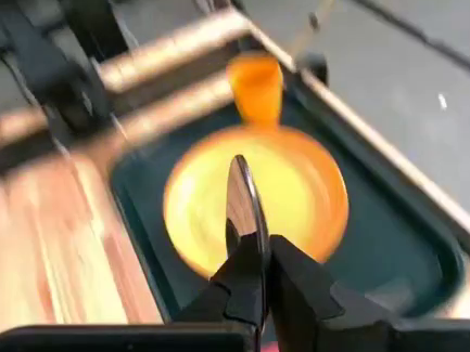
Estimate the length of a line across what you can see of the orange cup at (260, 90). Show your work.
Physical span: about 7.6 cm
Edge pixels: (231, 90), (282, 90)
Apparent span = 282 - 231 = 51 px
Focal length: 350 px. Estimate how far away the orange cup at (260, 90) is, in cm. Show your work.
Distance from the camera = focal length * physical span / apparent span = 350 * 7.6 / 51 = 52.2 cm
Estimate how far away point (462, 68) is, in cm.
176.3
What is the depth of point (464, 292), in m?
0.409
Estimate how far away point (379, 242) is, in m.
0.456
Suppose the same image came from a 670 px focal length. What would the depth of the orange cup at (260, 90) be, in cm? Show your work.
Distance from the camera = focal length * physical span / apparent span = 670 * 7.6 / 51 = 99.8 cm
